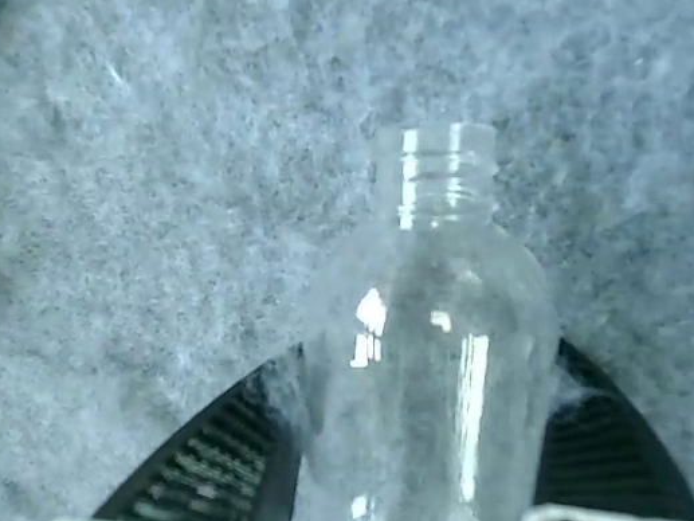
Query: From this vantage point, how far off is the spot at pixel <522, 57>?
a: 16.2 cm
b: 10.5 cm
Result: b
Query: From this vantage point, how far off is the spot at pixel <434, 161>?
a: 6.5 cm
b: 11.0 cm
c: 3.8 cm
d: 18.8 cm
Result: b
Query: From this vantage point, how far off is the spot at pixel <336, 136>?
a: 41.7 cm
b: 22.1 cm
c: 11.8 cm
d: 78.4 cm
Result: c
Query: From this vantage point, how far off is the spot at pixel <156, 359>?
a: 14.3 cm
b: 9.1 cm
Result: a
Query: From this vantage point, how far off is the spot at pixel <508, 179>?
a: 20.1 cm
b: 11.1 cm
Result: b
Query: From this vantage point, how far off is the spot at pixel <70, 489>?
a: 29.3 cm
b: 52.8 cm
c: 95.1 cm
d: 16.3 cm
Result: d
